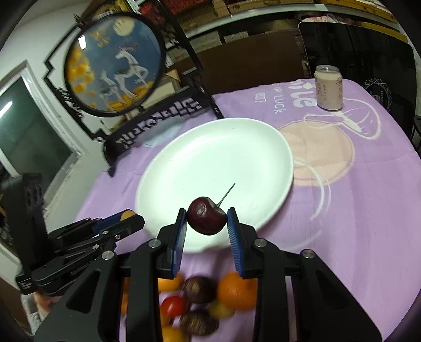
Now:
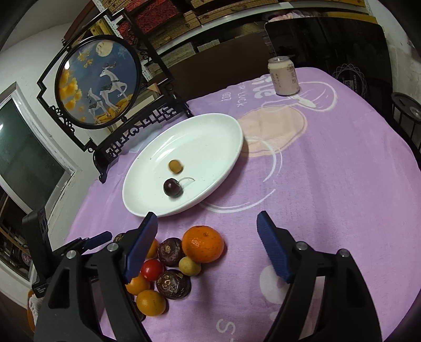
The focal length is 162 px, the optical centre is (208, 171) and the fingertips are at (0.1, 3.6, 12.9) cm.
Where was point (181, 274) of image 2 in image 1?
[209, 316]
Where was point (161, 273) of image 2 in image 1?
[186, 312]
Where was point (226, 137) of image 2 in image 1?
[268, 152]
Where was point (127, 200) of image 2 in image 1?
[142, 208]
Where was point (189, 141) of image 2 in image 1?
[219, 148]
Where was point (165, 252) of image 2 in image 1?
[191, 292]
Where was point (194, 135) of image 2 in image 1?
[226, 140]
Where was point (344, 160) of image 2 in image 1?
[387, 205]
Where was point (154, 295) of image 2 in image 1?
[177, 334]
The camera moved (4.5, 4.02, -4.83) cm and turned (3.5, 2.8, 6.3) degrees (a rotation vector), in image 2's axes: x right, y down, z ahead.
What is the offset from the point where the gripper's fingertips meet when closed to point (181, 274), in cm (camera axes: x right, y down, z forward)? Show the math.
Match in image 1: (209, 316)
Lens distortion: too large to triangulate
Depth by eye ≈ 15.8 cm
Right of the camera ≈ -3.1 cm
Down from the camera ≈ 11.9 cm
From the fingertips = (right, down, depth) - fingertips = (-3.1, 11.9, 15.8) - (0.1, 3.6, 12.9) = (-3.2, 8.3, 2.9) cm
Between the fingers? no
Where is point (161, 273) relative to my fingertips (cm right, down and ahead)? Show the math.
Match in image 1: (186, 312)
Lens distortion: too large to triangulate
Depth by eye ≈ 16.3 cm
Right of the camera ≈ -5.7 cm
Down from the camera ≈ 12.4 cm
From the fingertips = (right, down, depth) - fingertips = (-5.7, 12.4, 16.3) - (0.1, 3.6, 12.9) = (-5.8, 8.8, 3.4) cm
Between the fingers? no
